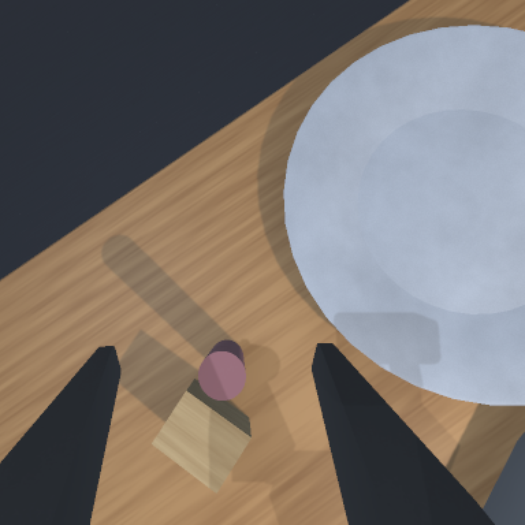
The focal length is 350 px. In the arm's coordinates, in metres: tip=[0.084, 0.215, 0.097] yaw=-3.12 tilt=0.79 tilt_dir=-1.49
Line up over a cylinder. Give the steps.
Cylinder: at (223, 371)
Going straight down, the gripper lands at: (228, 333)
Error right in the image: about 0.000 m
Error up in the image: about -0.014 m
Image right, in the arm's axes = (cos(yaw), sin(yaw)) = (cos(-3.12), sin(-3.12)) = (-1.000, -0.022)
Image up, in the arm's axes = (-sin(yaw), cos(yaw)) = (0.022, -1.000)
Move = error right * image right + error up * image up = 0.000 * (-1.000, -0.022) + (-0.014) * (0.022, -1.000) = (0.000, 0.014) m
Target = tip + move = (0.084, 0.215) + (0.000, 0.014) = (0.084, 0.229) m
Length of the move = sqrt(0.000^2 + 0.014^2) = 0.014 m
Lined up already (within 0.02 m)? 0.014 < 0.02, so yes
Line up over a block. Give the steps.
Block: at (204, 436)
Going straight down, the gripper lands at: (228, 333)
Error right in the image: about -0.014 m
Error up in the image: about -0.057 m
Image right, in the arm's axes = (cos(yaw), sin(yaw)) = (cos(-3.12), sin(-3.12)) = (-1.000, -0.022)
Image up, in the arm's axes = (-sin(yaw), cos(yaw)) = (0.022, -1.000)
Move = error right * image right + error up * image up = -0.014 * (-1.000, -0.022) + (-0.057) * (0.022, -1.000) = (0.013, 0.057) m
Target = tip + move = (0.084, 0.215) + (0.013, 0.057) = (0.097, 0.272) m
Length of the move = sqrt(0.013^2 + 0.057^2) = 0.058 m
Lined up already (within 0.02 m)? 0.058 >= 0.02, so no
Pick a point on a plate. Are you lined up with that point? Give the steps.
Plate: at (440, 211)
Going straight down, the gripper lands at: (228, 333)
Error right in the image: about 0.153 m
Error up in the image: about 0.084 m
Image right, in the arm's axes = (cos(yaw), sin(yaw)) = (cos(-3.12), sin(-3.12)) = (-1.000, -0.022)
Image up, in the arm's axes = (-sin(yaw), cos(yaw)) = (0.022, -1.000)
Move = error right * image right + error up * image up = 0.153 * (-1.000, -0.022) + 0.084 * (0.022, -1.000) = (-0.151, -0.087) m
Target = tip + move = (0.084, 0.215) + (-0.151, -0.087) = (-0.067, 0.128) m
Length of the move = sqrt((-0.151)^2 + (-0.087)^2) = 0.174 m
Lined up (within 0.02 m)? 0.174 >= 0.02, so no
